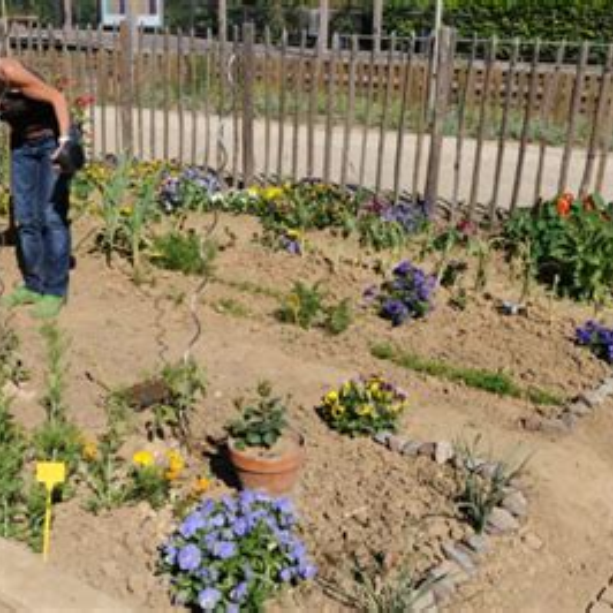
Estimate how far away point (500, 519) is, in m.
3.355
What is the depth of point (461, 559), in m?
3.178
